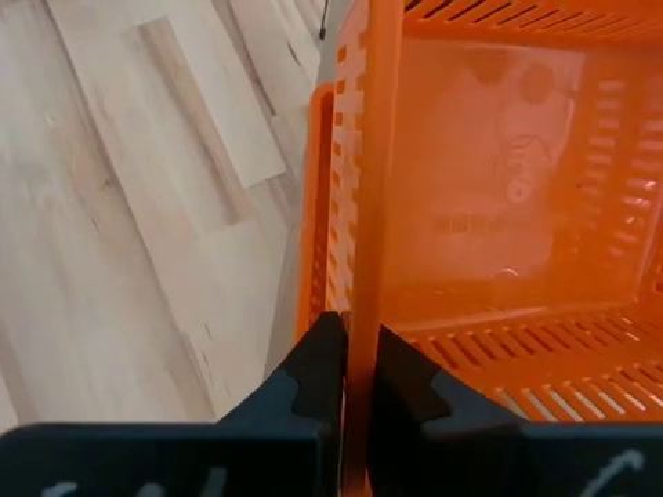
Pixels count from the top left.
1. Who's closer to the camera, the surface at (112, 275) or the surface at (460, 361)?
the surface at (460, 361)
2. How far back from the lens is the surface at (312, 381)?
69 mm
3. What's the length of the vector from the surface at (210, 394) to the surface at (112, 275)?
126 mm
